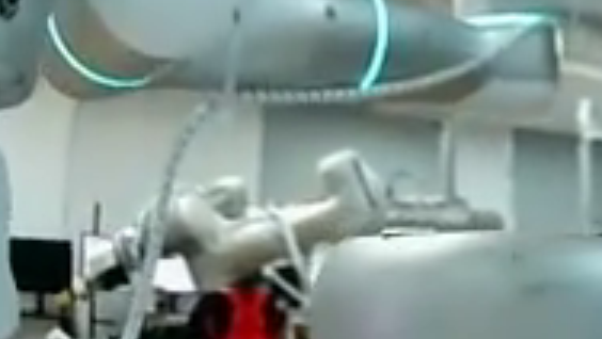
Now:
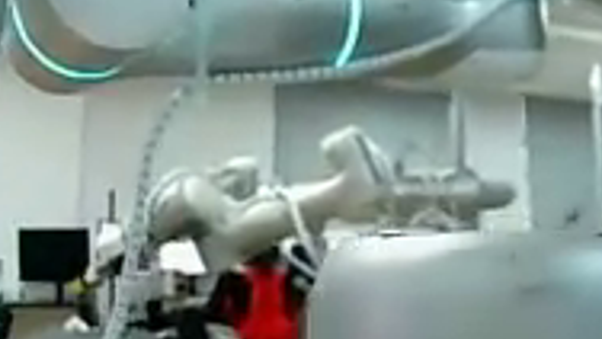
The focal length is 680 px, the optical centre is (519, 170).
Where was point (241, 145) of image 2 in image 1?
[231, 165]
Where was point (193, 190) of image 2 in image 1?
[188, 207]
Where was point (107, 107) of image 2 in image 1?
[95, 119]
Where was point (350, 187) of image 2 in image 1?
[344, 209]
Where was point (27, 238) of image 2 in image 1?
[17, 246]
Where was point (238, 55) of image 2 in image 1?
[266, 73]
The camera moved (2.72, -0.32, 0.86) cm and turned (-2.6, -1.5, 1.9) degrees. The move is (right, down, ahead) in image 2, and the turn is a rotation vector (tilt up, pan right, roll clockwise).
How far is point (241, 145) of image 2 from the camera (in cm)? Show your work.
In image 1: (231, 165)
Lens distortion: too large to triangulate
Depth by eye: about 453.1 cm
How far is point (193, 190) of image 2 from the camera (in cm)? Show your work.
In image 1: (188, 207)
Lens distortion: too large to triangulate
Depth by eye: about 132.2 cm
